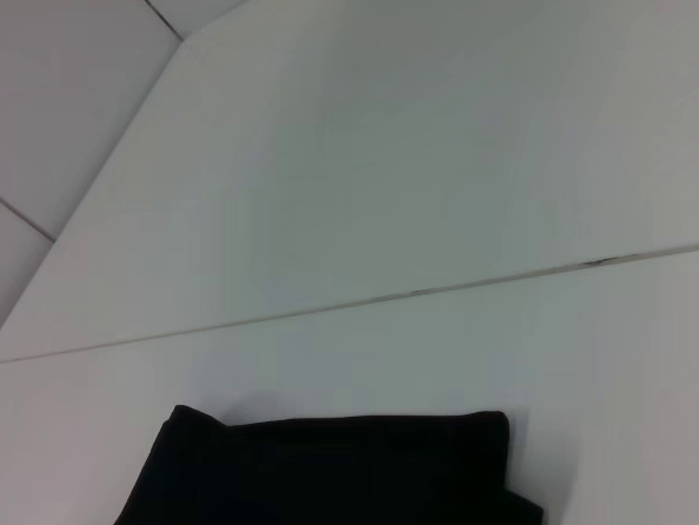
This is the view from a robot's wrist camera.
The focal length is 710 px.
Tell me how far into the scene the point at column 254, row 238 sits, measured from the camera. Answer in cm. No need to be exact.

~60 cm

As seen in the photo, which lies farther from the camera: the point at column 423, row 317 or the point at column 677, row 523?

The point at column 423, row 317

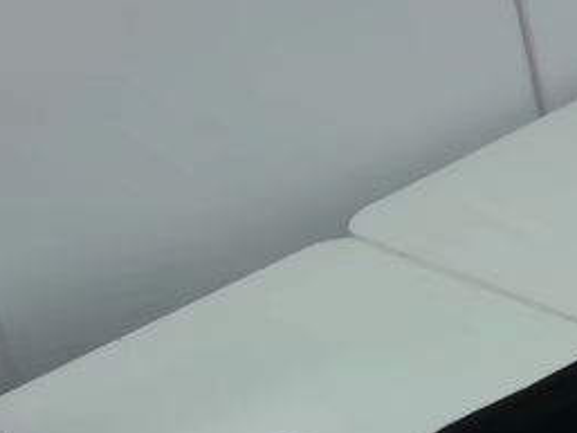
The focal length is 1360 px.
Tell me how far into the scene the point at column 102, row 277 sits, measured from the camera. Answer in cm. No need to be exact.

~84 cm

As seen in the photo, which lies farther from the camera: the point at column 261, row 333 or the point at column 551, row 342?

The point at column 261, row 333

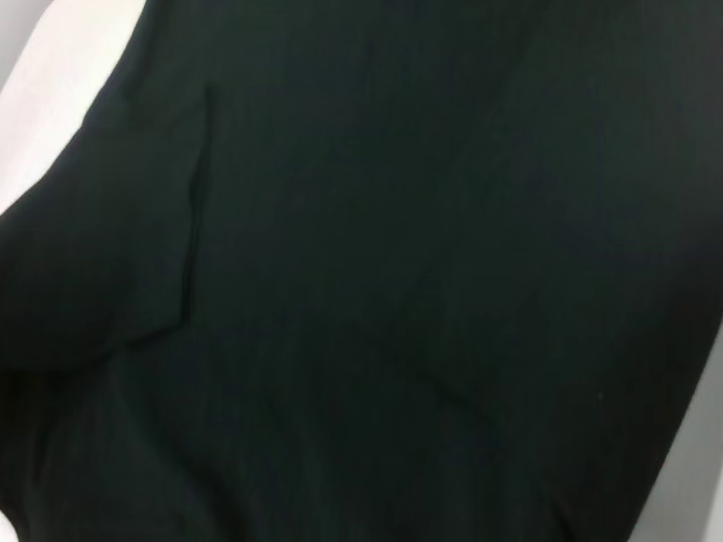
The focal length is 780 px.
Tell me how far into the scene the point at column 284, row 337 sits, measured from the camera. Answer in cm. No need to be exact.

~35 cm

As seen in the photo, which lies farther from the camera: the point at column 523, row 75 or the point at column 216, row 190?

The point at column 216, row 190

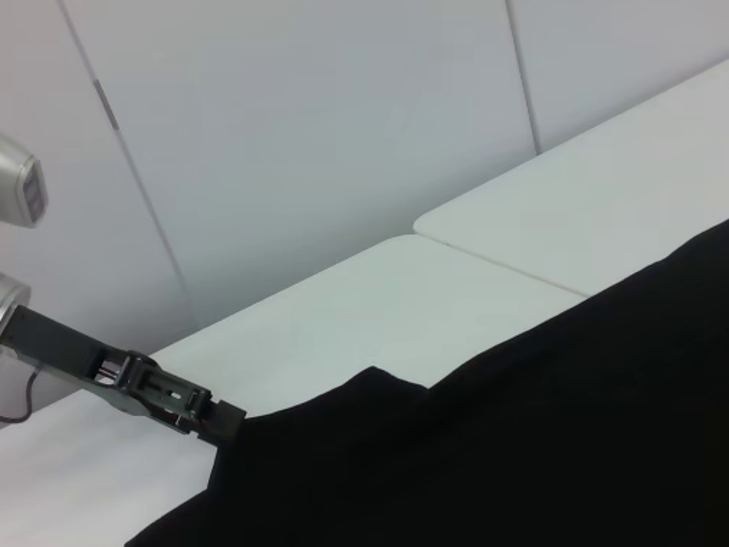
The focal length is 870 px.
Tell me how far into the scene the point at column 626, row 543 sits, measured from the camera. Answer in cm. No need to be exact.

~40 cm

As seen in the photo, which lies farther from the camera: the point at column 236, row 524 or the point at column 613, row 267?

The point at column 613, row 267

